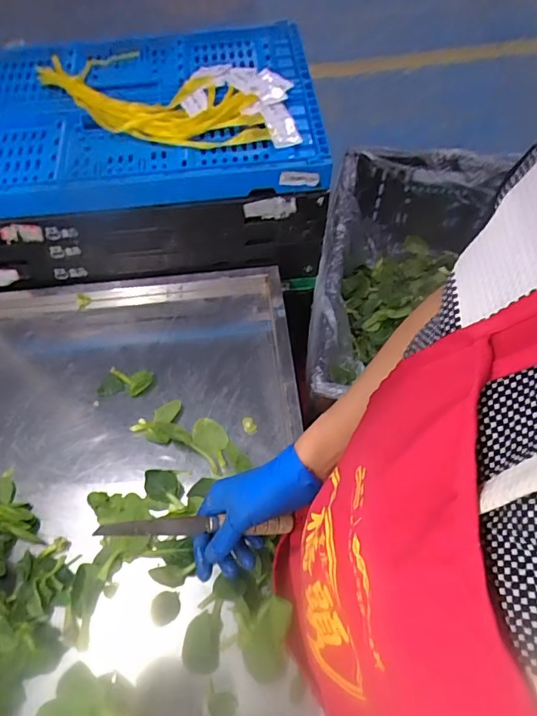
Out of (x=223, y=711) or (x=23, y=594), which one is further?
(x=23, y=594)

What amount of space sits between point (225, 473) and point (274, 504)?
0.18 meters

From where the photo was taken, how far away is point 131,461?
602 millimetres

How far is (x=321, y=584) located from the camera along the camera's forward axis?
318 millimetres

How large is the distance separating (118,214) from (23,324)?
0.834 feet

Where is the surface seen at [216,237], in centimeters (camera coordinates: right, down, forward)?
(-8.0, -17.0, 71.0)

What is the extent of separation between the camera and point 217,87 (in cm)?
70.8

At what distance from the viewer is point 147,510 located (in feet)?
1.85

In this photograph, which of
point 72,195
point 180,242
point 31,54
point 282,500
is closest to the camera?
point 282,500

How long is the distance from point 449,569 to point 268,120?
64.0 centimetres

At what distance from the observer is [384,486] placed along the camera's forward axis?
245mm

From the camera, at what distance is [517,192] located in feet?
0.82

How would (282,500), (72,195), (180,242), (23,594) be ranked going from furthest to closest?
(180,242)
(72,195)
(23,594)
(282,500)

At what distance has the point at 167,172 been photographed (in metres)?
0.63

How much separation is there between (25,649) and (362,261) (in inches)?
36.26

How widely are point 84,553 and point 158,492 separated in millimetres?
117

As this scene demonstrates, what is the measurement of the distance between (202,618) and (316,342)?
419 mm

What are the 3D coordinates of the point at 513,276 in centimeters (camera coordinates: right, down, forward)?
(11.2, -3.5, 23.0)

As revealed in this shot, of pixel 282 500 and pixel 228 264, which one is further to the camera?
pixel 228 264

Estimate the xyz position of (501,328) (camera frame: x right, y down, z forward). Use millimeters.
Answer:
(105, -11, 220)

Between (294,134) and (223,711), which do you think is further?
(294,134)

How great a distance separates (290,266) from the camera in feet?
2.53

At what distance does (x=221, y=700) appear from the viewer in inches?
17.10
